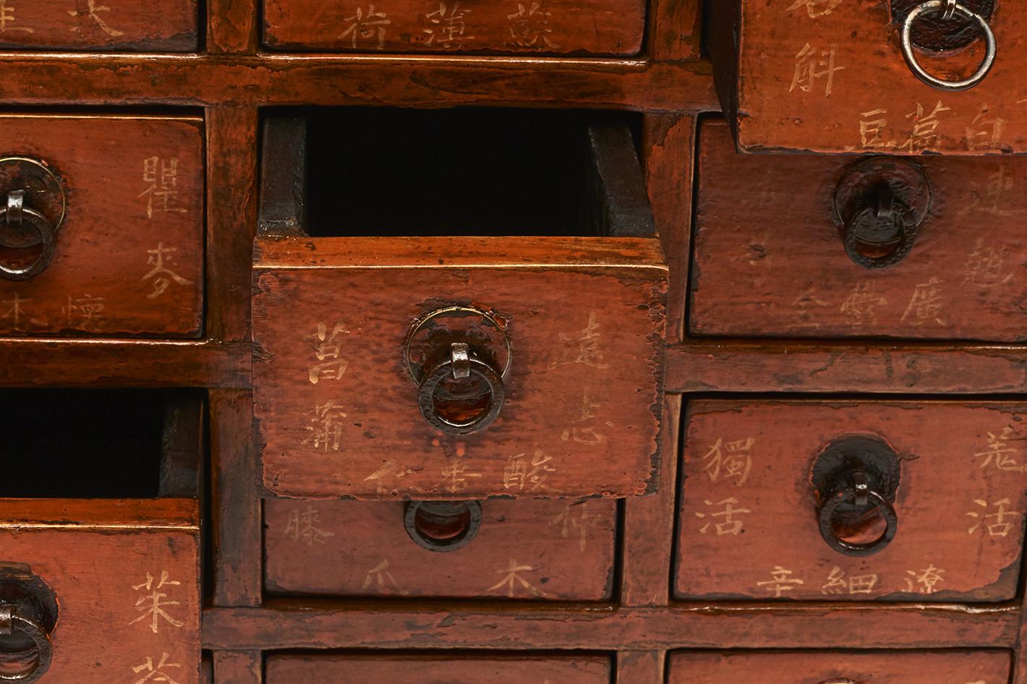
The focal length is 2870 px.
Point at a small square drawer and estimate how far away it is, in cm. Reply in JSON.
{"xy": [457, 307], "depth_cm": 98.5}
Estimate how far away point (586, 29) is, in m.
1.06
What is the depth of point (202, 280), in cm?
109.2
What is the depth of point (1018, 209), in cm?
108.2
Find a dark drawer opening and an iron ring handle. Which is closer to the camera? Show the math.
Dark drawer opening: pixel (450, 175), depth ≈ 121.6 cm
Iron ring handle: pixel (948, 12), depth ≈ 96.7 cm
Compare the depths: 96.7 < 121.6
Answer: iron ring handle
